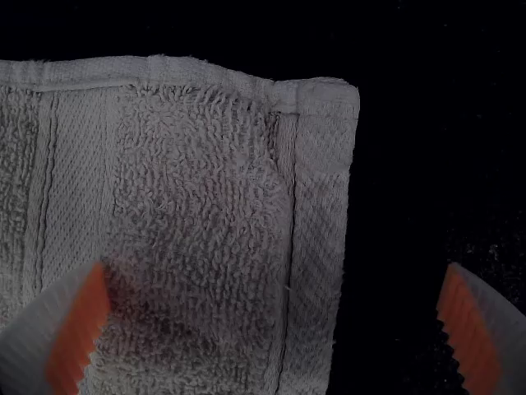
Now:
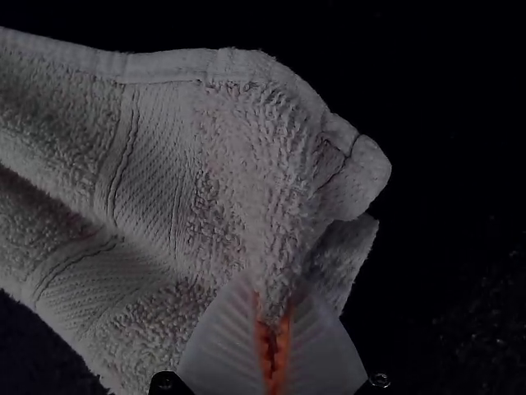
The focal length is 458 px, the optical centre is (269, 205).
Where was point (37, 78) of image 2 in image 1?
out of view
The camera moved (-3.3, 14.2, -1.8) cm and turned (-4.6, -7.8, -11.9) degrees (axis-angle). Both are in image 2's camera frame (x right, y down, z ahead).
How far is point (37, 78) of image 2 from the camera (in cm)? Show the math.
Match in image 1: out of view, so can't triangulate
Depth ≈ 15.5 cm
